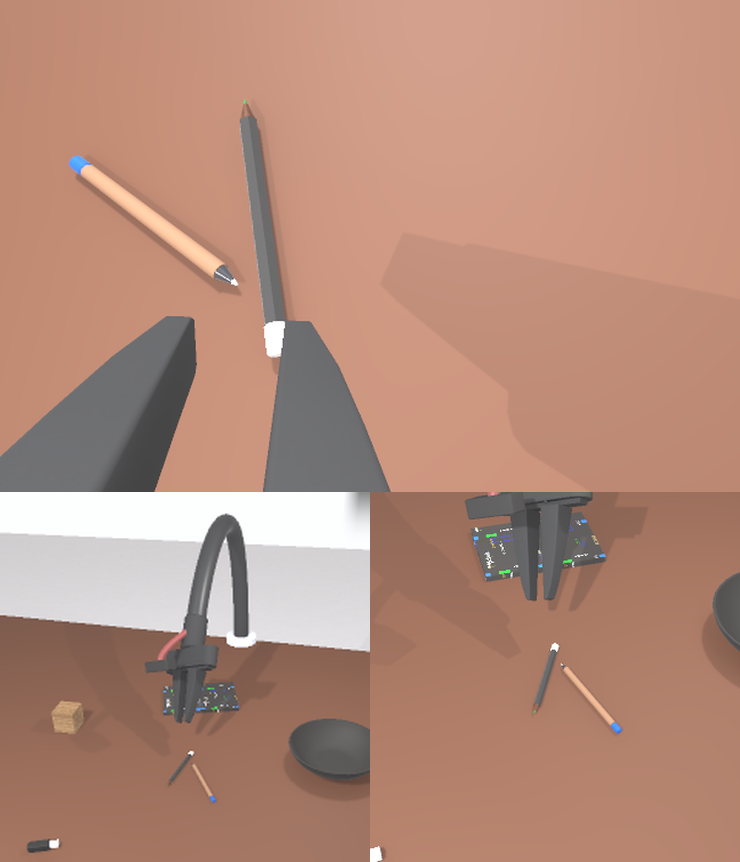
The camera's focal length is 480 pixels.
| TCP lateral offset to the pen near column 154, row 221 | left by 56 mm |
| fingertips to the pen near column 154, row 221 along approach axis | 109 mm |
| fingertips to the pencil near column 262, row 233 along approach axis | 86 mm |
